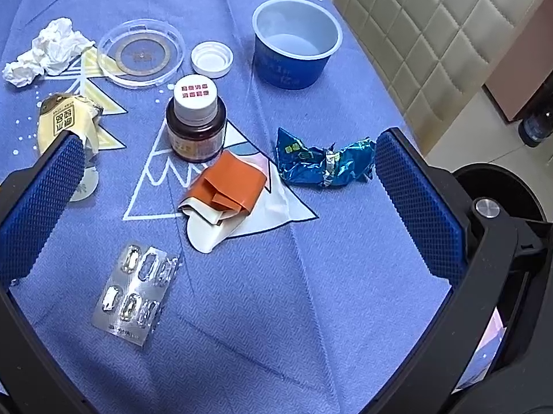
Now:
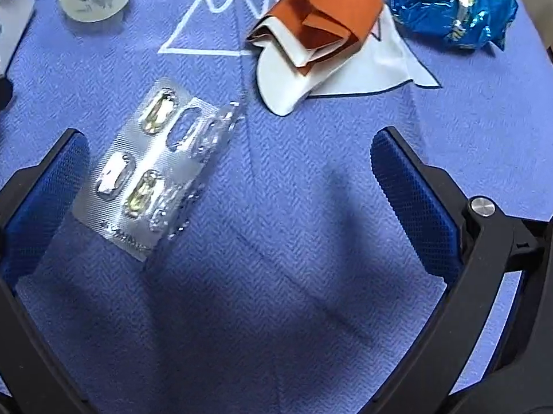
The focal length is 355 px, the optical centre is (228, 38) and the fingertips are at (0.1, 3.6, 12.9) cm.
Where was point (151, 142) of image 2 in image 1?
[129, 278]
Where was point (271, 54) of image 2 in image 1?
[194, 218]
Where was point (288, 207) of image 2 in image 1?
[216, 306]
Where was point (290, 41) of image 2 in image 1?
[206, 209]
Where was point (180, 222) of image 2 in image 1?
[156, 322]
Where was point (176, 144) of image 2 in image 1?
[144, 277]
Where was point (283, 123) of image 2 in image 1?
[207, 258]
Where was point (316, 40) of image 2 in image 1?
[222, 208]
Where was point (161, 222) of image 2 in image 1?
[145, 322]
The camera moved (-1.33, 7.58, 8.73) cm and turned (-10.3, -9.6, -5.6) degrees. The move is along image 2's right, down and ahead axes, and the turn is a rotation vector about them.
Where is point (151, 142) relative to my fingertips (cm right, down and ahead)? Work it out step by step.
Same point in image 1: (129, 278)
Lens distortion: too large to triangulate
Depth ≈ 14.1 cm
Right of the camera ≈ -3.2 cm
Down from the camera ≈ 4.3 cm
From the fingertips = (right, down, depth) − fingertips = (-3.2, 4.3, 14.1) − (0.1, 3.6, 12.9) = (-3.3, 0.7, 1.2) cm
Between the fingers? maybe
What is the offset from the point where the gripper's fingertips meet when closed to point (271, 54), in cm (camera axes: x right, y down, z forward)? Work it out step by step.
Same point in image 1: (194, 218)
Lens distortion: too large to triangulate
Depth ≈ 15.6 cm
Right of the camera = (x − centre x) × depth ÷ focal length = (271 − 228) × 15.6 ÷ 355 = 1.9 cm
Down from the camera = (y − centre y) × depth ÷ focal length = (54 − 38) × 15.6 ÷ 355 = 0.7 cm
From the fingertips = (right, down, depth) − fingertips = (1.9, 0.7, 15.6) − (0.1, 3.6, 12.9) = (1.8, -2.9, 2.7) cm
Between the fingers? no
